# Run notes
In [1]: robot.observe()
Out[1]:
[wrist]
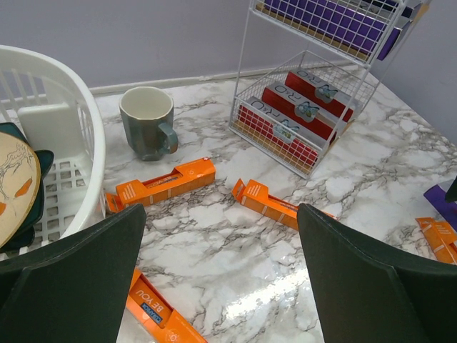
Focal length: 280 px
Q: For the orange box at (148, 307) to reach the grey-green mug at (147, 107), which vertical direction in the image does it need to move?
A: up
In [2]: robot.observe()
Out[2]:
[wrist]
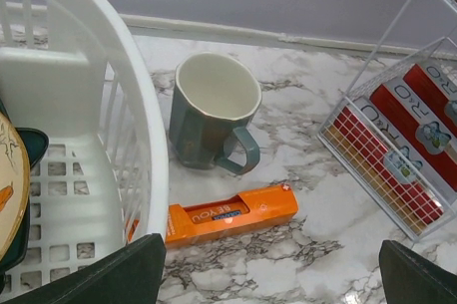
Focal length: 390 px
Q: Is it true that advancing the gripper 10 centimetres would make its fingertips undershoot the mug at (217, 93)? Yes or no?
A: yes
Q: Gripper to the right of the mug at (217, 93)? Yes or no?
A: yes
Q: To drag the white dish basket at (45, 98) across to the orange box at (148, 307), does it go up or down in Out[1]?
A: down
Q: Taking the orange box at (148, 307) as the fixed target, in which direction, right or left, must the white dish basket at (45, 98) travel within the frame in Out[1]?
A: right
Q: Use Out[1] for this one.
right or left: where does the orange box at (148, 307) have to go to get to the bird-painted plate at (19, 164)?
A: left
